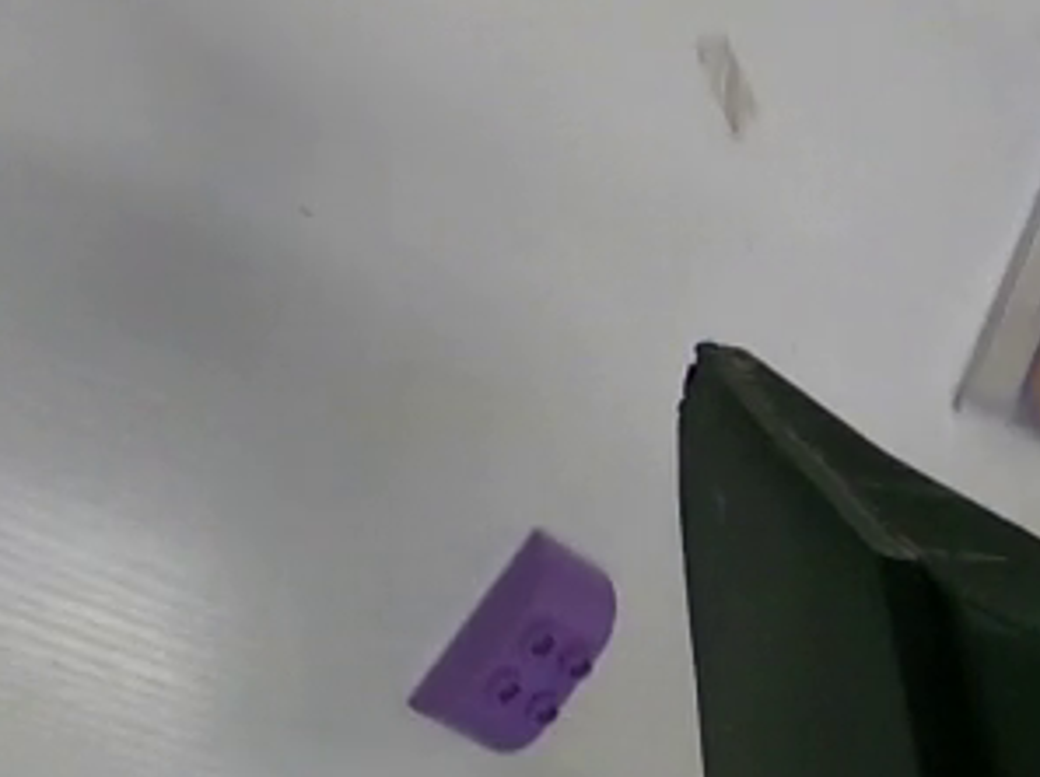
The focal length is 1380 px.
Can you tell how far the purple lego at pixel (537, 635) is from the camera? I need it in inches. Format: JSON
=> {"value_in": 15.9}
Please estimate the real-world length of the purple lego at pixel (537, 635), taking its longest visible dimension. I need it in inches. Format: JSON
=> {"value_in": 2.4}
